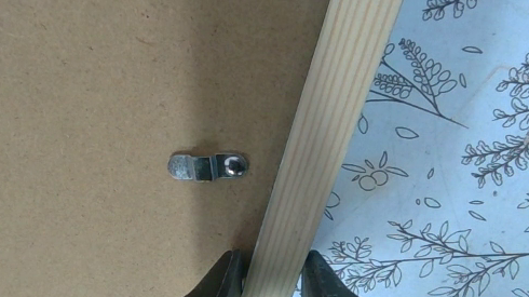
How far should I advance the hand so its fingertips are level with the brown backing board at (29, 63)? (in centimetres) approximately 3.4 cm
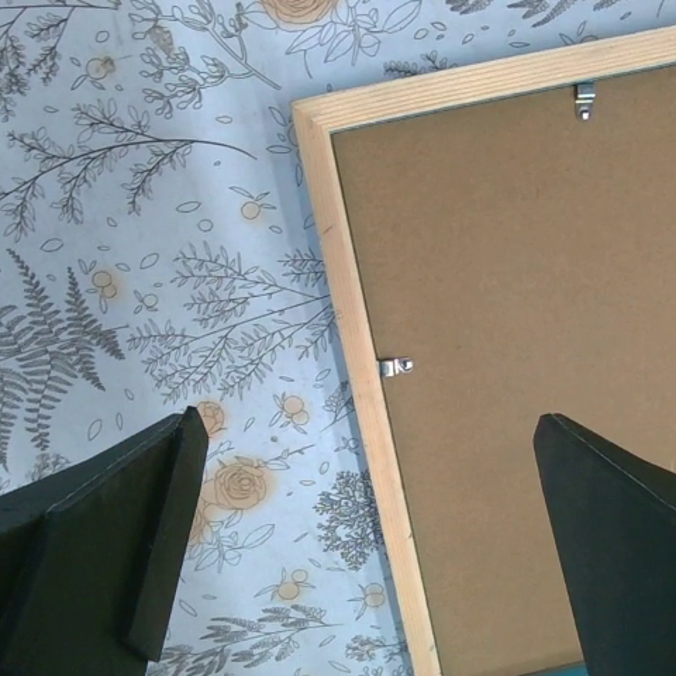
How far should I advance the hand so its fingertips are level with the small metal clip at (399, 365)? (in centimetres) approximately 10.5 cm
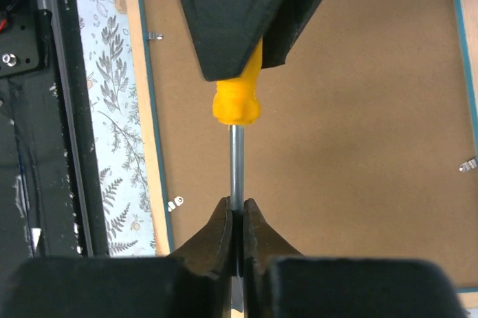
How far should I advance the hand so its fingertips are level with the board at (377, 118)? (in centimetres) approximately 14.0 cm
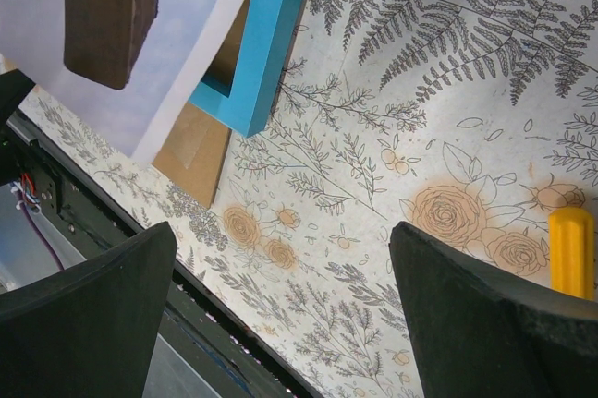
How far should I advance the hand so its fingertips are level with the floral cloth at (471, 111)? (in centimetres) approximately 7.5 cm
